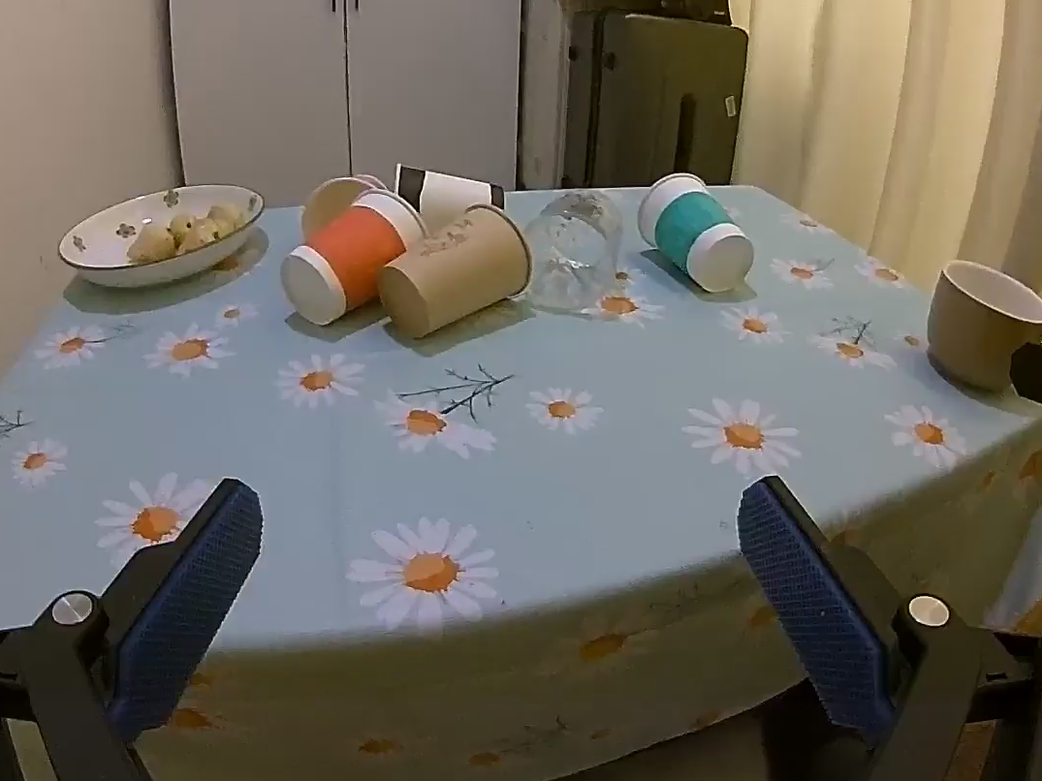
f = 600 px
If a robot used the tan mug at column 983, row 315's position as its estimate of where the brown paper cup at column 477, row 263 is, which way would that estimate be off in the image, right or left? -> right
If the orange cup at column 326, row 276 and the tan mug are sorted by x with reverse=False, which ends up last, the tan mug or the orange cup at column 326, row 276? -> the tan mug
